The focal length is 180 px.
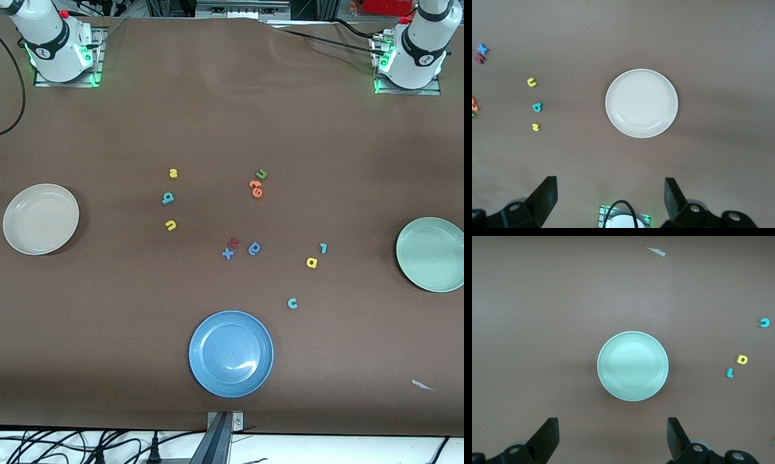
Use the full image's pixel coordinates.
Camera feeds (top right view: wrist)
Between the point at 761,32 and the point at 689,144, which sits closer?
the point at 761,32

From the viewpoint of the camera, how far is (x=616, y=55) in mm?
490

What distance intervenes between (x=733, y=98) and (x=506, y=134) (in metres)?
0.735

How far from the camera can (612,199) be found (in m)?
0.671

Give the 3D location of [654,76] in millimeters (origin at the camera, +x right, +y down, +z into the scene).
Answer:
(79, -101, 480)

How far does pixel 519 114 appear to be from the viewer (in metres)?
0.607

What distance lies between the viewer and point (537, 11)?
0.481 m

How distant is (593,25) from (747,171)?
608mm

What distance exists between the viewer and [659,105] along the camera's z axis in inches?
20.28

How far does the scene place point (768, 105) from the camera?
1.545 ft

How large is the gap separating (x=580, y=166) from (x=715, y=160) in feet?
1.447

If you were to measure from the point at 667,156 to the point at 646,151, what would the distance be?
6.8 cm

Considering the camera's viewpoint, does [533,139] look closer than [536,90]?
No

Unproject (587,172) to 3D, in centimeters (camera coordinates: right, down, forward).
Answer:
(-13.3, 20.3, 64.7)

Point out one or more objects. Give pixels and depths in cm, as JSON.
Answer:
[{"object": "beige plate", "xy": [642, 102], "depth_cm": 52.2}]

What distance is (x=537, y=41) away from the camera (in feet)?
1.673

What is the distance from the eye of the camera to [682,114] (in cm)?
51.7

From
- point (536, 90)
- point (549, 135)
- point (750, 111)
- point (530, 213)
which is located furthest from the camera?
point (549, 135)
